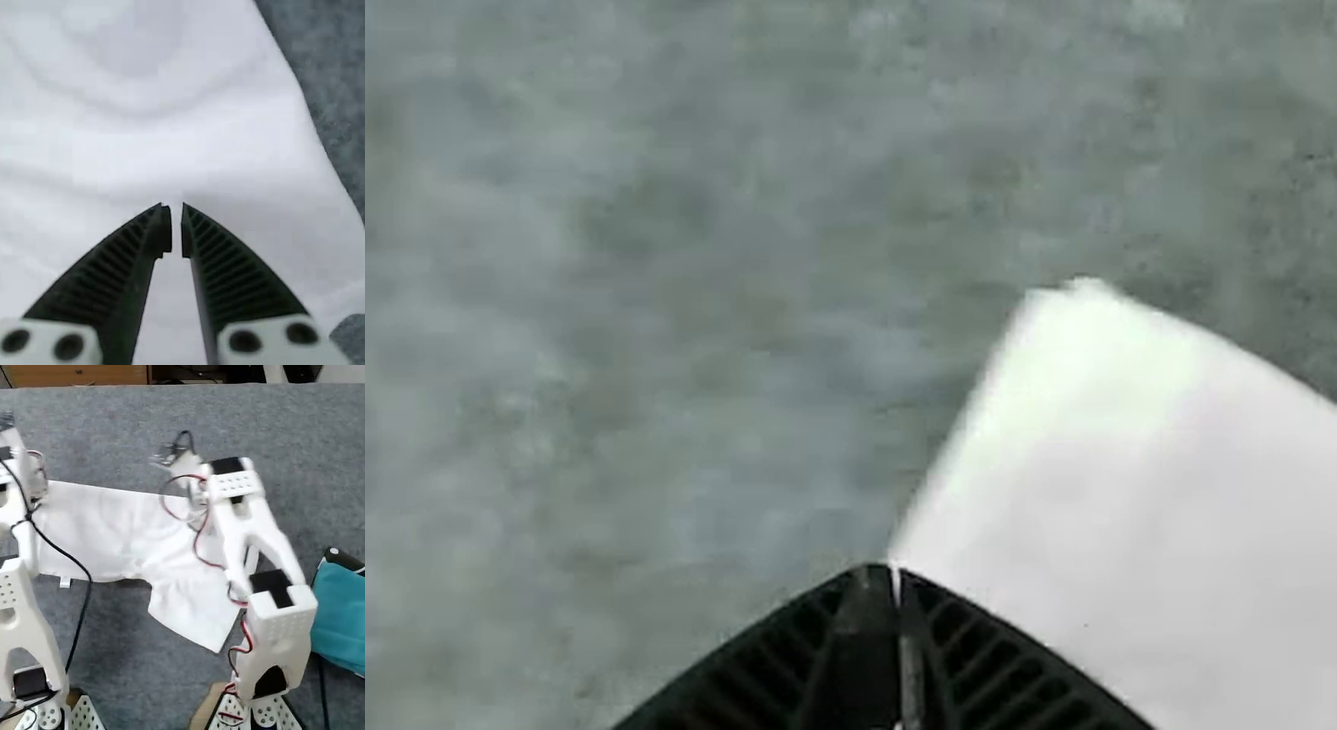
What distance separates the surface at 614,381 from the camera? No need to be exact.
5 in
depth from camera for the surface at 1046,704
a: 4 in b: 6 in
a
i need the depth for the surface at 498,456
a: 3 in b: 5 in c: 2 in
b
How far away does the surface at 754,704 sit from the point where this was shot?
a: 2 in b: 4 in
b
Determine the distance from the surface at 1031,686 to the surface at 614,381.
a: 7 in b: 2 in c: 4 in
b
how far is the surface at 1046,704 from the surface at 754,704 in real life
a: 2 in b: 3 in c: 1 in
c
